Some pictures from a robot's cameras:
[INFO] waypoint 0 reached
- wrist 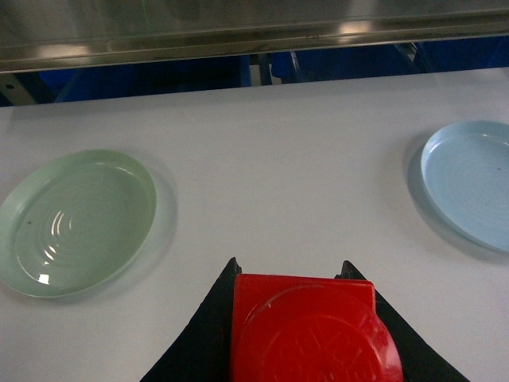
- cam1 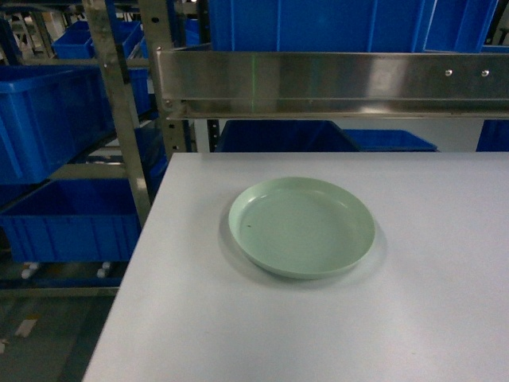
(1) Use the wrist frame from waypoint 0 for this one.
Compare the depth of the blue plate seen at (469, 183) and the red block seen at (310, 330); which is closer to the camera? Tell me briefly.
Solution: The red block, it seems.
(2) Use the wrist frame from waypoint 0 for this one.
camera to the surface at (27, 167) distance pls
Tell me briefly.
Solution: Depth: 40.8cm.
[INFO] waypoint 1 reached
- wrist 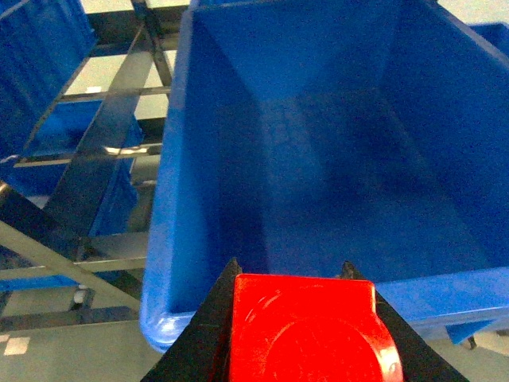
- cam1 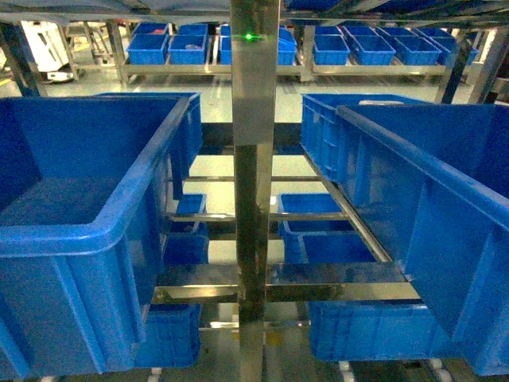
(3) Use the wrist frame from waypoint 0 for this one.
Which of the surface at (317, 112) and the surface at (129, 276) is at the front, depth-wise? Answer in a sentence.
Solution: The surface at (129, 276) is the nearer one.
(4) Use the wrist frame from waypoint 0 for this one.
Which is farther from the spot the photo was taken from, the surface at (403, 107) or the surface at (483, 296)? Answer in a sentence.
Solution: The surface at (403, 107) is farther.
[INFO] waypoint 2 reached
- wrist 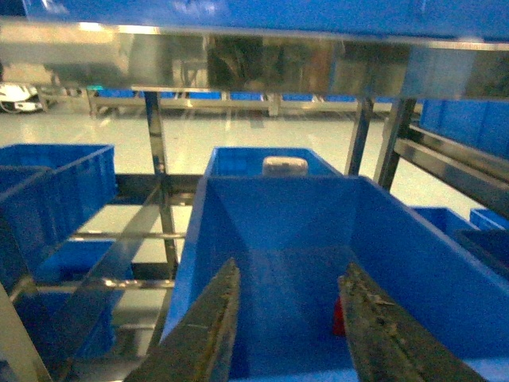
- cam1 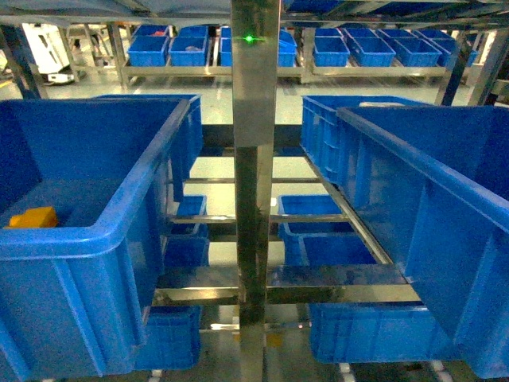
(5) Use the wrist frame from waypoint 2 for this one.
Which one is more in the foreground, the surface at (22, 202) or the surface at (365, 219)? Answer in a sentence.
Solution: That's the surface at (22, 202).
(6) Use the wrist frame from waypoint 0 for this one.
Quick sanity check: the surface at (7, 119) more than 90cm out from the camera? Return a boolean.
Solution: False
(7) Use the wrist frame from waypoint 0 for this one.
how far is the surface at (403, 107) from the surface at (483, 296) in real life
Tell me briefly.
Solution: ~26.5cm
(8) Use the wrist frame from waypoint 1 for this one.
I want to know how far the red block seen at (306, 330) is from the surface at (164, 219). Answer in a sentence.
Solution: I get 17.8cm.
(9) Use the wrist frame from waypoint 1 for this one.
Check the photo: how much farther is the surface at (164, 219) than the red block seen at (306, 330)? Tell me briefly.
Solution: Around 16.0cm deeper.
